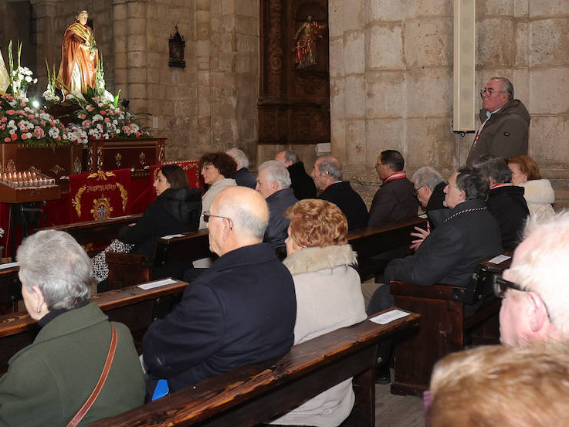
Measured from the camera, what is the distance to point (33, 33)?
49.1 feet

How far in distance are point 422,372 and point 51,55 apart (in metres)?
11.9

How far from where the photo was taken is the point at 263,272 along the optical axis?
2.77 meters

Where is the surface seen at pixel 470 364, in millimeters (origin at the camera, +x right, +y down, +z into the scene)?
(235, 191, 1046)

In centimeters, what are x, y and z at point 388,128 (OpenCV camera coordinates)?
(84, -69, 666)

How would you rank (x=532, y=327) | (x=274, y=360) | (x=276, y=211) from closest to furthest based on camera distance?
(x=532, y=327) → (x=274, y=360) → (x=276, y=211)

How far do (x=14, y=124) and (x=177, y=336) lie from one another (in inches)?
244

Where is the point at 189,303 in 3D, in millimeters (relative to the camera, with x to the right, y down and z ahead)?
(-315, 299, 2658)

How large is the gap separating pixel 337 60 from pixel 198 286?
184 inches

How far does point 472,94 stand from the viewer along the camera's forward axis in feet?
21.2

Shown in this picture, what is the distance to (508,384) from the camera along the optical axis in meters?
0.97

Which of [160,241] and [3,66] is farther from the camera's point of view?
[3,66]

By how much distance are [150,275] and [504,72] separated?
3.43 metres

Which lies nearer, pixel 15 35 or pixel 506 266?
pixel 506 266

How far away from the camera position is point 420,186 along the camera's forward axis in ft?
18.7

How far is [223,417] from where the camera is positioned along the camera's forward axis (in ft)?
7.89

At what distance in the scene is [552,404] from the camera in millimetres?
938

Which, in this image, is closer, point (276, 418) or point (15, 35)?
point (276, 418)

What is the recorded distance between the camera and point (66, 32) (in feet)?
33.9

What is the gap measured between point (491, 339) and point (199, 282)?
117 inches

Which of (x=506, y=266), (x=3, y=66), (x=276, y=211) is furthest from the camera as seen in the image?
(x=3, y=66)

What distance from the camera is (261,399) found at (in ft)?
8.41

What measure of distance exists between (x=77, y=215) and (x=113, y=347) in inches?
239
